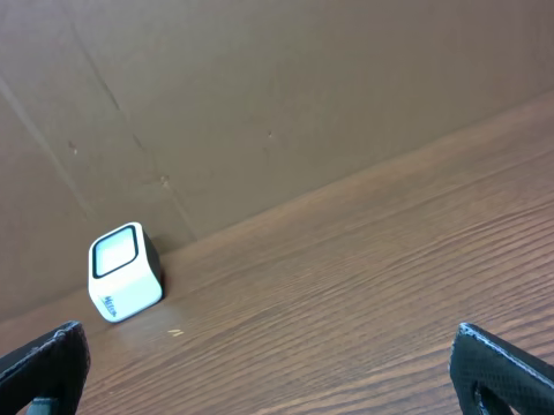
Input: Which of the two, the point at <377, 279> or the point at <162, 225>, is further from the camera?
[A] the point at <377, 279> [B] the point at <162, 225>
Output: [B]
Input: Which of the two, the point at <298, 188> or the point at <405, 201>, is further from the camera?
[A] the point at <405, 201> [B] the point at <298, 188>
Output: [B]
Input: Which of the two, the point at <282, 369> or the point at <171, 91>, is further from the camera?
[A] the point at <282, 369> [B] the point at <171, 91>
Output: [B]
